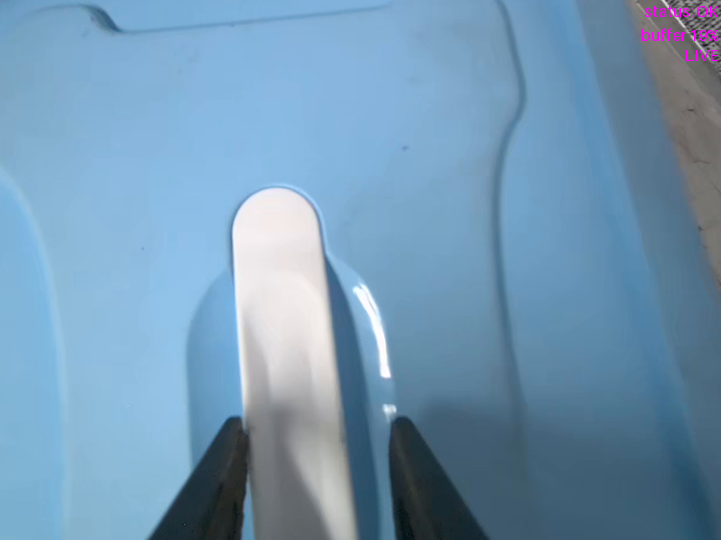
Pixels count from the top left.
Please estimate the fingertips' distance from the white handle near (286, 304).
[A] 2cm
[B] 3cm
[B] 3cm
